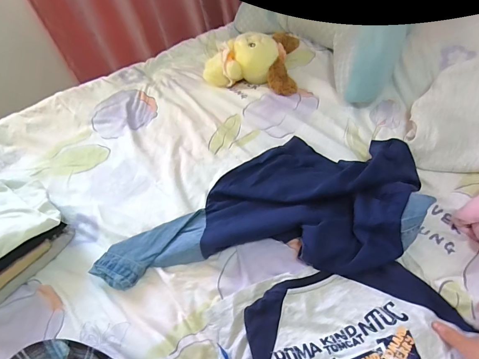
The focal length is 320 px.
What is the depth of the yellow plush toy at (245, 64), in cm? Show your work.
Edges: (203, 78), (296, 83)
Physical size ≈ 26.5 cm
Apparent size = √((296 - 203)² + (83 - 78)²) = 93 px
Depth = focal length × physical size / apparent size = 320 × 26.5 / 93 = 91.2 cm
